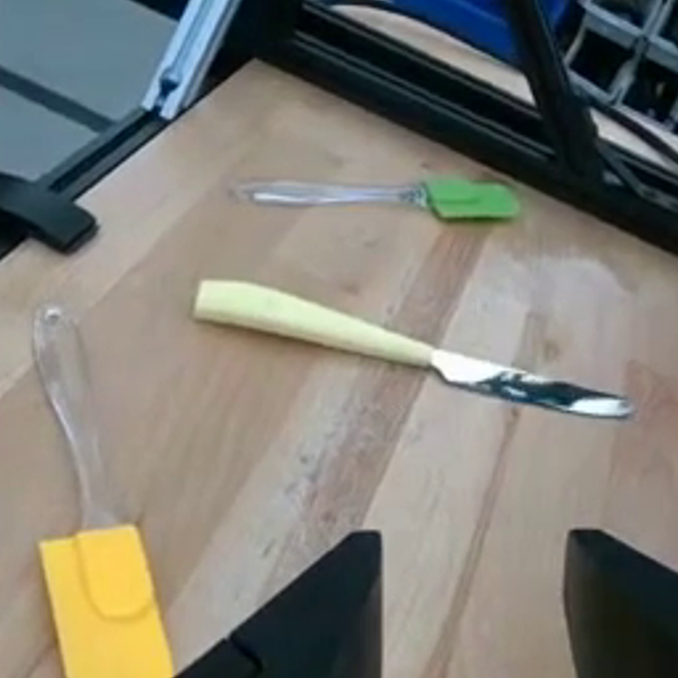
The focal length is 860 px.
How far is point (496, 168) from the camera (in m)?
0.536
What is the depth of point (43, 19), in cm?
190.7
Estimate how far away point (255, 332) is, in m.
0.374
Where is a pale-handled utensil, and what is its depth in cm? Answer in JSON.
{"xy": [109, 634], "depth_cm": 25.9}
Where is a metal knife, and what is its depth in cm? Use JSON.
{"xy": [244, 305], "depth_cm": 37.0}
